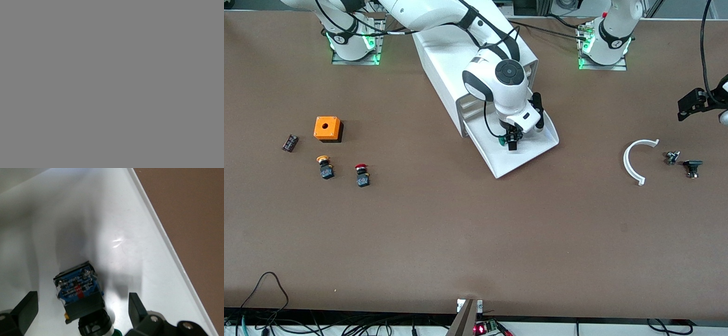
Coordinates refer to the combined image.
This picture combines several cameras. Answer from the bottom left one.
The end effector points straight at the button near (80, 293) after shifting zero centimetres left and two centimetres up.
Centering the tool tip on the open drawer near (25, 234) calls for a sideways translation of six centimetres left.
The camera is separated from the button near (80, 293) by thirteen centimetres.
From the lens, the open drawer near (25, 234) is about sixteen centimetres away.
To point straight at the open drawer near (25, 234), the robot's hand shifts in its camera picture up.
